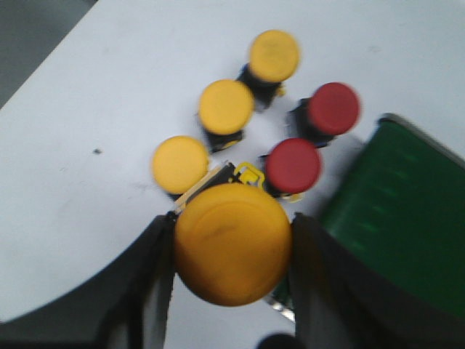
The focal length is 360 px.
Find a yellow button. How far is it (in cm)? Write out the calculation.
Location: (233, 238)
Edge pixels: (232, 183), (232, 305)
Apparent span = 305 − 183 = 122 px
True span ≈ 3.9 cm
Depth = focal length × true span ÷ apparent span = 360 × 3.9 ÷ 122 = 11.5 cm
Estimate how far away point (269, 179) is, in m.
0.243
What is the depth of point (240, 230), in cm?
11.4
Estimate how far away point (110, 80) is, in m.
0.313
